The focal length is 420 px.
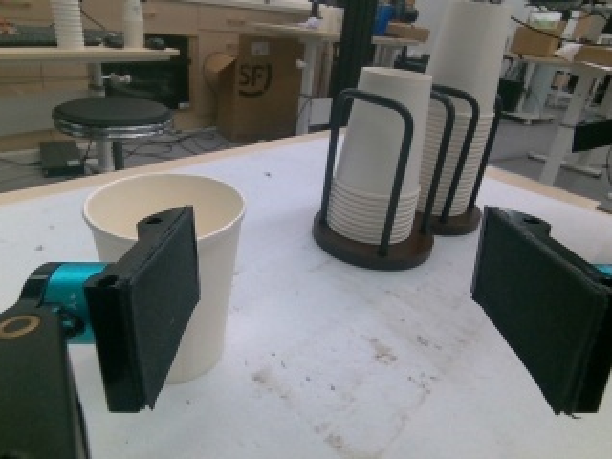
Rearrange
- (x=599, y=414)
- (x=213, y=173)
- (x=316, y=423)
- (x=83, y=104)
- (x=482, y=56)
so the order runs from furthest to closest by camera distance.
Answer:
(x=83, y=104), (x=213, y=173), (x=482, y=56), (x=599, y=414), (x=316, y=423)

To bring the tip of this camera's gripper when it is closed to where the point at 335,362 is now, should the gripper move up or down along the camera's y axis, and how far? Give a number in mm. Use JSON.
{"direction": "down", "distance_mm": 69}

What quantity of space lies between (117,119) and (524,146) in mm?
3389

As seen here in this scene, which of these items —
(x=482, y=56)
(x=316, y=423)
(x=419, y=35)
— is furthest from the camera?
(x=419, y=35)

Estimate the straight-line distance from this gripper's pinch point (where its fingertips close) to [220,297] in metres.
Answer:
0.108

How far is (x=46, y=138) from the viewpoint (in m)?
2.213

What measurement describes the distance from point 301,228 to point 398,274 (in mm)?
100

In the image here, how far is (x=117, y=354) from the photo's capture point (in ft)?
0.231

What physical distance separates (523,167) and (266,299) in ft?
10.173

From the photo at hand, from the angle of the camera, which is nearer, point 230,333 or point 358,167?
point 230,333

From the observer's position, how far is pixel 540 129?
13.787ft

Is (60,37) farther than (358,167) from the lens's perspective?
Yes

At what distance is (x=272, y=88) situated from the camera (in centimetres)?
269.7

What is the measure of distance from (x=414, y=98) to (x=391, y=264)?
4.99 inches

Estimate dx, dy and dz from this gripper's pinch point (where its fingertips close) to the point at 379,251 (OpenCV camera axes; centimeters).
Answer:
(5.0, 1.0, 21.7)

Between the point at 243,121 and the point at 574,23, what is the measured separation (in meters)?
2.330

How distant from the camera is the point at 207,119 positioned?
9.561ft

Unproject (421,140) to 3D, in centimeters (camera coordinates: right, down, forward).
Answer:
(8.9, -6.9, 32.2)

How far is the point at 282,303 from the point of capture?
0.930ft

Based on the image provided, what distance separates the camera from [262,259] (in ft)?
1.082

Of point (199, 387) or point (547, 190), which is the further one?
point (547, 190)

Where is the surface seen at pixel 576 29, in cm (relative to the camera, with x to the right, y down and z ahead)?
(182.3, -134.7, 279.8)

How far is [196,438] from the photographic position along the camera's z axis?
188mm

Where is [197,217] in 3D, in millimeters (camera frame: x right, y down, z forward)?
(-59, -7, 227)

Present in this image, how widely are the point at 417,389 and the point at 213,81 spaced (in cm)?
280.7

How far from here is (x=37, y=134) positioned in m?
2.170

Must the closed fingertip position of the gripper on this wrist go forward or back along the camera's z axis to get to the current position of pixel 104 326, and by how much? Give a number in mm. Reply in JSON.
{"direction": "back", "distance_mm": 45}
